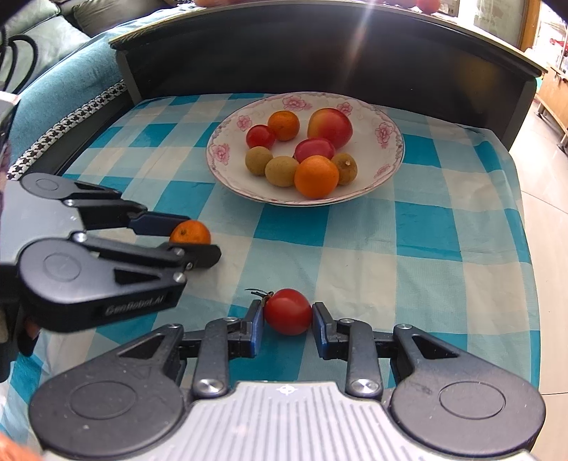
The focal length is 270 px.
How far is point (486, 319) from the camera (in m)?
0.136
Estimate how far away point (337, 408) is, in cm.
4.9
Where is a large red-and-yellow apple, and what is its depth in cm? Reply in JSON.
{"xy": [330, 123], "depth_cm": 20.7}
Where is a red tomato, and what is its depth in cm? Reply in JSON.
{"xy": [287, 309], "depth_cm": 12.6}
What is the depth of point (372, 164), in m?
0.213
